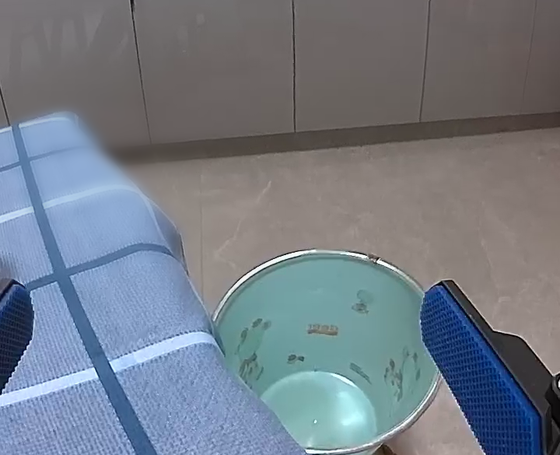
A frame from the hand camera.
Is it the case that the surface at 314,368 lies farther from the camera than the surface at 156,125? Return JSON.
{"estimate": false}
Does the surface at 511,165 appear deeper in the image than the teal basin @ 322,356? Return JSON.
{"estimate": true}
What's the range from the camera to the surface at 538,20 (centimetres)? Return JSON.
{"estimate_cm": 129}
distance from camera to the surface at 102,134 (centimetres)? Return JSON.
{"estimate_cm": 132}
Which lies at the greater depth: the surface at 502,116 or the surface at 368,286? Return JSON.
{"estimate": "surface at 502,116"}
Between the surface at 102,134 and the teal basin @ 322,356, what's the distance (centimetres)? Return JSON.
{"estimate_cm": 102}
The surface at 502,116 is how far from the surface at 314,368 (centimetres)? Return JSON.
{"estimate_cm": 127}
